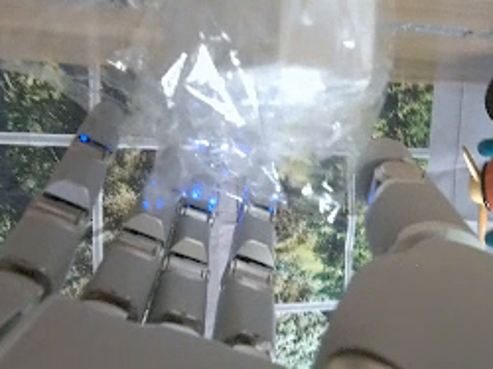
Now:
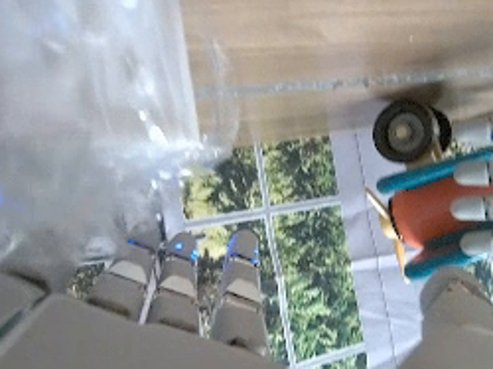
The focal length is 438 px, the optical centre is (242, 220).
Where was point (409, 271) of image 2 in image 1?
[488, 240]
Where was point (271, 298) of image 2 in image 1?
[339, 234]
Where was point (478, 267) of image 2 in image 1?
out of view
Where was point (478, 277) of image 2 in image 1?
out of view
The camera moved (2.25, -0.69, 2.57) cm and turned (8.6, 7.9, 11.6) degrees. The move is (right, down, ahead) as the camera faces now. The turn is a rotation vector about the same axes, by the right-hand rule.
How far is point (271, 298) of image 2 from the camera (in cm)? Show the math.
Match in image 1: (339, 234)
Lens distortion: small, but non-square pixels can throw off triangulation
Depth ≈ 58.0 cm
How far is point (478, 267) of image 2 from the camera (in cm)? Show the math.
Match in image 1: out of view, so can't triangulate
Depth ≈ 72.0 cm
